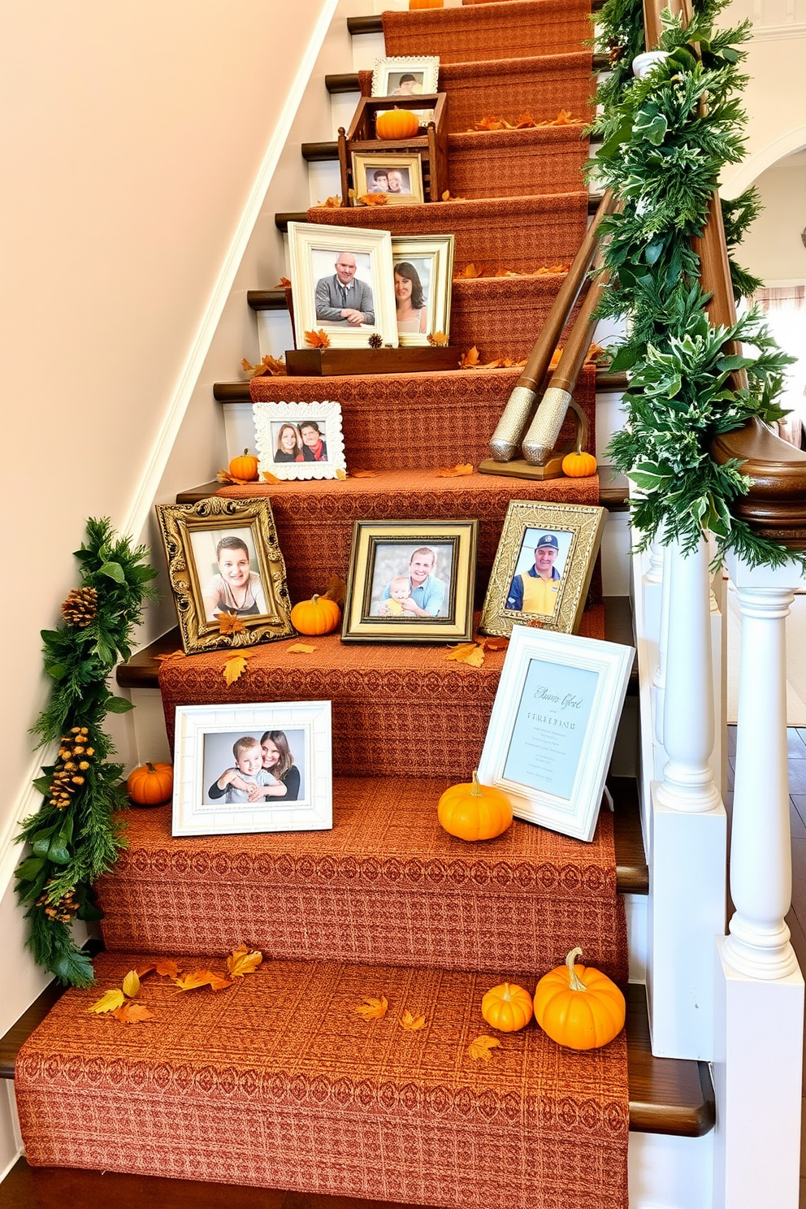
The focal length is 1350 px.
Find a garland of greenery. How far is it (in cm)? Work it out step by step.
Location: (81, 751)
Opposite edges: (56, 976), (110, 526)
Size in pixels = √((110 − 56)² + (976 − 526)²) = 453 px
True size ≈ 65.0 cm
Distance from the camera = focal length × true size ÷ size in pixels = 1350 × 65.0 ÷ 453 = 193.7 cm
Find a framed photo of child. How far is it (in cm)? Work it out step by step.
Location: (225, 574)
Opposite edges: (202, 500), (249, 646)
Size in pixels = √((249 − 202)² + (646 − 500)²) = 153 px
True size ≈ 25.0 cm
Distance from the camera = focal length × true size ÷ size in pixels = 1350 × 25.0 ÷ 153 = 220.6 cm
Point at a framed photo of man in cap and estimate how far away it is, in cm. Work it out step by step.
Location: (543, 567)
Opposite edges: (505, 636), (575, 504)
Size in pixels = √((575 − 505)² + (636 − 504)²) = 149 px
True size ≈ 23.1 cm
Distance from the camera = focal length × true size ÷ size in pixels = 1350 × 23.1 ÷ 149 = 209.3 cm
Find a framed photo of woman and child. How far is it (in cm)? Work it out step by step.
Location: (253, 768)
Opposite edges: (174, 779), (330, 758)
Size in pixels = √((330 − 174)² + (779 − 758)²) = 157 px
True size ≈ 23.0 cm
Distance from the camera = focal length × true size ÷ size in pixels = 1350 × 23.0 ÷ 157 = 197.8 cm
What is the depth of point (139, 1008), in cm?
181.9
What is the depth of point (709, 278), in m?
1.529
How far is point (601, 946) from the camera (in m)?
1.807
